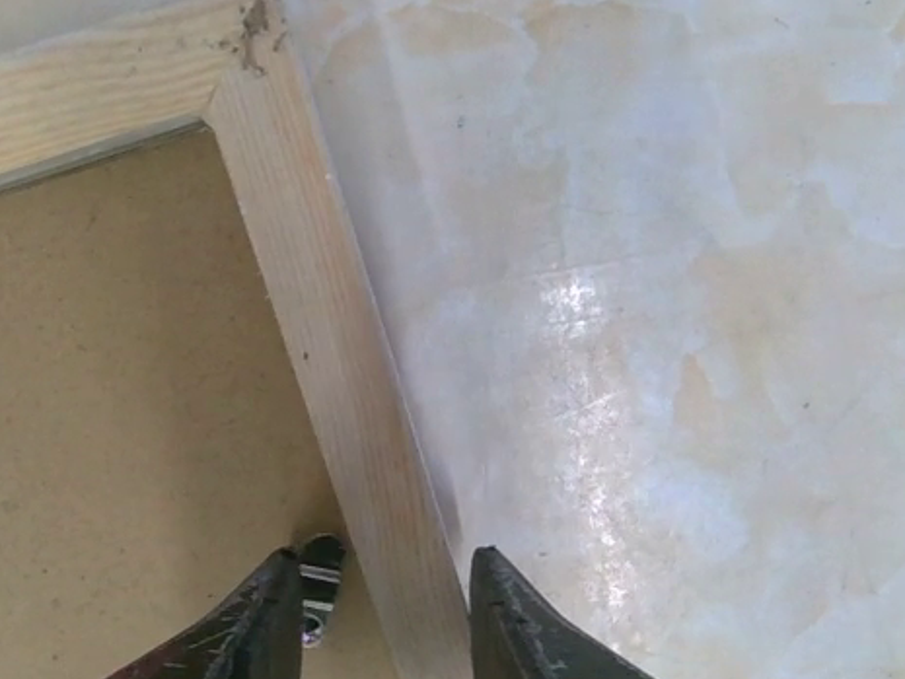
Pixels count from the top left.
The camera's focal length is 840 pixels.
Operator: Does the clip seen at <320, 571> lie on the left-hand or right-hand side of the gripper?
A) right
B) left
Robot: B
